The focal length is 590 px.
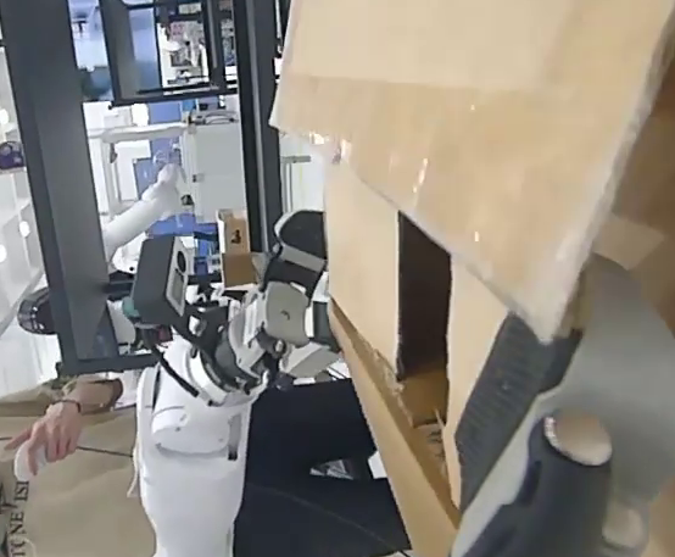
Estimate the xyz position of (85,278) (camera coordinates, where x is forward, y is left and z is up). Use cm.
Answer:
(91.5, 40.7, -1.2)

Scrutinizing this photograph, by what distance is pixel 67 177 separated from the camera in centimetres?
85.3

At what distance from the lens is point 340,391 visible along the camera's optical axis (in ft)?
3.647

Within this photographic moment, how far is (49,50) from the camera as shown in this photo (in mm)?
806

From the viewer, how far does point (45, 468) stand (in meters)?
0.952

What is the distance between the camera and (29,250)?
5474 millimetres

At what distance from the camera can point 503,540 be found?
0.245 feet

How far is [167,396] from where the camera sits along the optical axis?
55.9cm

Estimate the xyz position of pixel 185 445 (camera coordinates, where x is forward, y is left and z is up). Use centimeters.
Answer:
(56.8, 14.7, -16.5)

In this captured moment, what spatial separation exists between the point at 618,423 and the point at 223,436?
1.730 ft

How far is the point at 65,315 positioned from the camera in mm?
826

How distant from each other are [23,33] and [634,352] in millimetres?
832

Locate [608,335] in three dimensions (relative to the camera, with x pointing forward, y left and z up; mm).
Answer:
(87, -37, -8)

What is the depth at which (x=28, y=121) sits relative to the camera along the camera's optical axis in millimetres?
731
